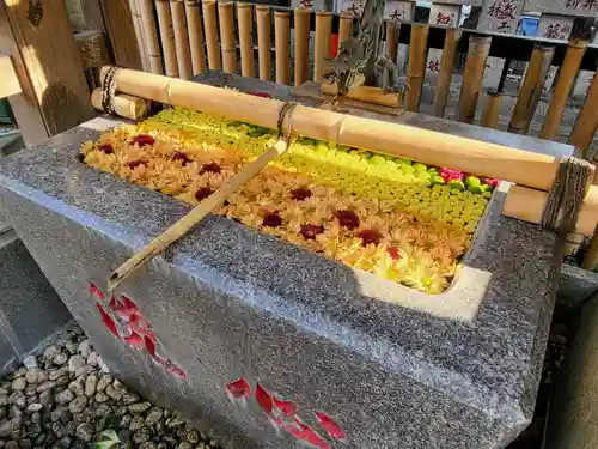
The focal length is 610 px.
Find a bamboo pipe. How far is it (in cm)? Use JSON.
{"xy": [351, 128], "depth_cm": 141.9}
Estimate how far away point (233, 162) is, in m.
1.608
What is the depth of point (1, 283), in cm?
192.3
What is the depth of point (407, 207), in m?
1.431
